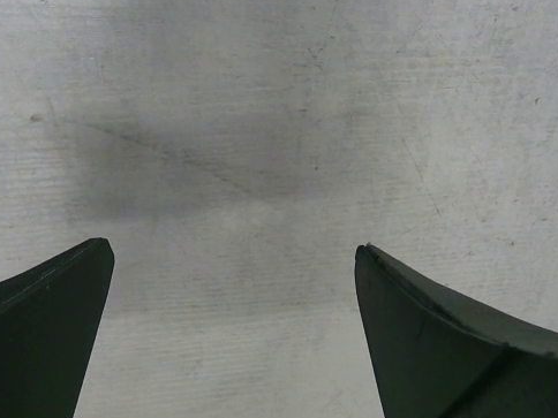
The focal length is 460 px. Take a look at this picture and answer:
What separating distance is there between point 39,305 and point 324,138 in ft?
0.433

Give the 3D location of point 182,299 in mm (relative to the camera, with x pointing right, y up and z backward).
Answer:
(-45, -42, -210)

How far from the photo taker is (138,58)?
0.163 meters

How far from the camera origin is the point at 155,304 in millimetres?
207

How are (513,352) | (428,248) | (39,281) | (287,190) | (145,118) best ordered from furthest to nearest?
(428,248) > (287,190) > (145,118) > (39,281) > (513,352)

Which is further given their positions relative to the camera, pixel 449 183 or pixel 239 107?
pixel 449 183

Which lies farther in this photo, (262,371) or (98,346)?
(262,371)

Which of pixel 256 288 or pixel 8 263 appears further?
pixel 256 288

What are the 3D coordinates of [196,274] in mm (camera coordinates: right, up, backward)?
(-38, -30, -206)

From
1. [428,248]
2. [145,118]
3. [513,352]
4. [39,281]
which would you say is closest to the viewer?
[513,352]

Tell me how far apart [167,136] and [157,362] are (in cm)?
11.4

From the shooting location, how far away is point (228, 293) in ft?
0.702

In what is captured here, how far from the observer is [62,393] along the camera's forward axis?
0.362ft

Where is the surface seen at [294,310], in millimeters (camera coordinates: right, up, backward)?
(7, -50, -227)

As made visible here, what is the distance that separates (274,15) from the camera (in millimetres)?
170

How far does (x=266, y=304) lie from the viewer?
22.2 cm

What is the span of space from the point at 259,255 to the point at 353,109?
7.7 cm

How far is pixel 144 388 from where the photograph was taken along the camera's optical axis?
225 mm

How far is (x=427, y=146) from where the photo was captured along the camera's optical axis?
0.208 m

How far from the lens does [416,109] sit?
7.86 inches

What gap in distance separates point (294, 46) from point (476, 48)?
0.080 meters

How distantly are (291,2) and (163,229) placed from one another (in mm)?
105

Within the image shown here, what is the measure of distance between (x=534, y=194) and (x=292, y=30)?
150mm
